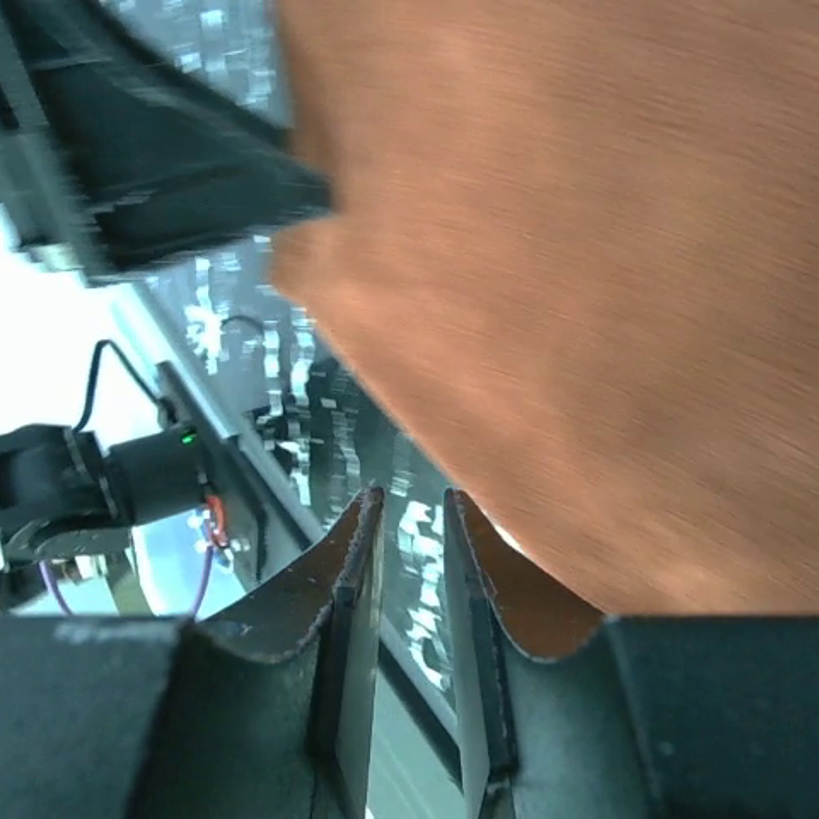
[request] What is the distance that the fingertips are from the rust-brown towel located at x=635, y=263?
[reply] about 2.9 inches
